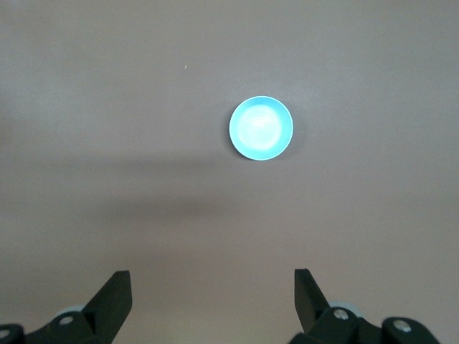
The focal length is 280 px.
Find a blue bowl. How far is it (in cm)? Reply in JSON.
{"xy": [261, 127], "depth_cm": 55.8}
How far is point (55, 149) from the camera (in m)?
0.572
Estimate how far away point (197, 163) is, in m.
0.574
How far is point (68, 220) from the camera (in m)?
0.595
